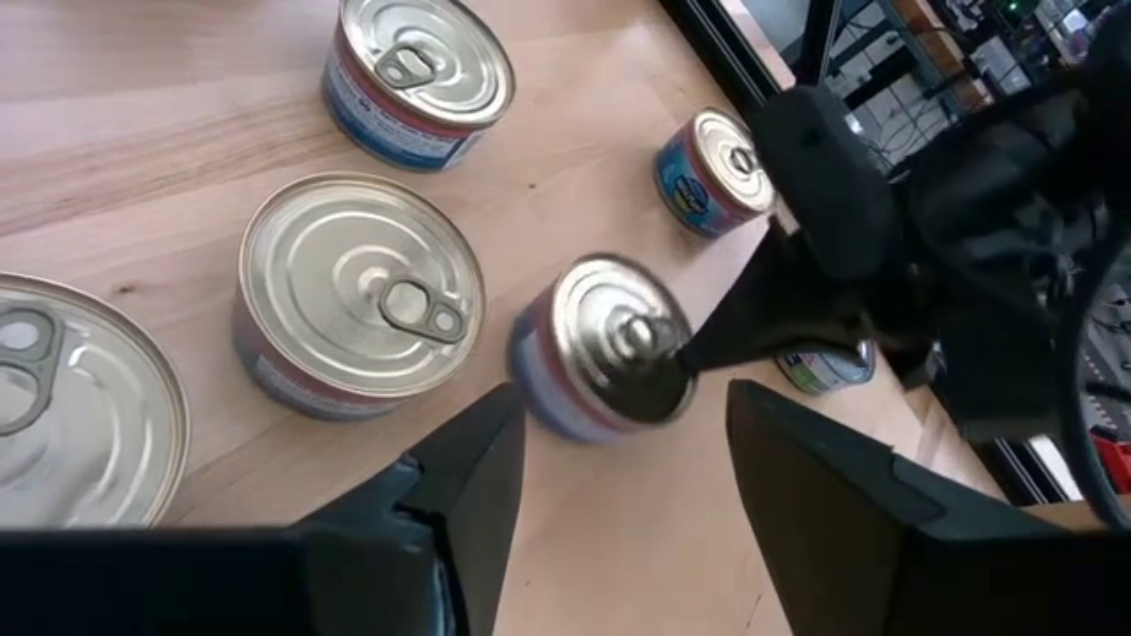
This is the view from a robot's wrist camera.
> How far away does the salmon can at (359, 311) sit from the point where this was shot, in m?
about 0.198 m
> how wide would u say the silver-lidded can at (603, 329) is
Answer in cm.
about 9.2 cm
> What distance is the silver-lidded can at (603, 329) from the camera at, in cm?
about 26.3 cm
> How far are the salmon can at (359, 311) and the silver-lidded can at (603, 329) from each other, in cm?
about 11.1 cm
